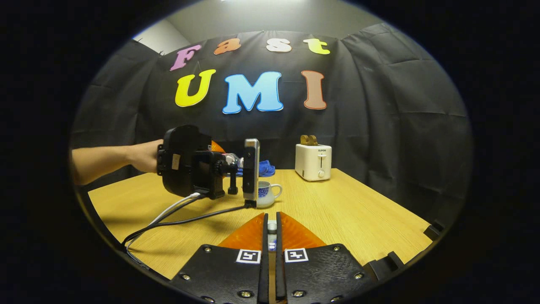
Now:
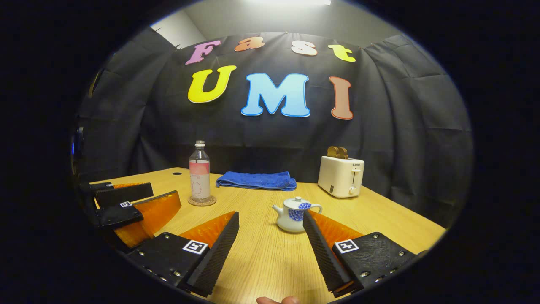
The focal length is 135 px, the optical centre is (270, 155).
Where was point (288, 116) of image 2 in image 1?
[263, 111]
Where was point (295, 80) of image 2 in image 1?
[269, 77]
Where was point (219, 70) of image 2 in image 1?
[201, 74]
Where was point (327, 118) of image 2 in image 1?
[300, 110]
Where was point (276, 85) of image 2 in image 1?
[252, 84]
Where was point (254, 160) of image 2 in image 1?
[237, 152]
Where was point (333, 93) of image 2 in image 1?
[305, 86]
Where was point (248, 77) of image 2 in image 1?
[226, 79]
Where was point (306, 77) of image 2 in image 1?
[279, 74]
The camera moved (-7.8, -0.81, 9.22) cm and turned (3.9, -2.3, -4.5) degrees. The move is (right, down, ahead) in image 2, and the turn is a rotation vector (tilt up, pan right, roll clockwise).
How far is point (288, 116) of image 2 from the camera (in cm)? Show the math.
In image 1: (263, 111)
Lens distortion: too large to triangulate
Depth ≈ 65.6 cm
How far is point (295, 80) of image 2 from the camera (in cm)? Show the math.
In image 1: (269, 77)
Lens distortion: too large to triangulate
Depth ≈ 64.0 cm
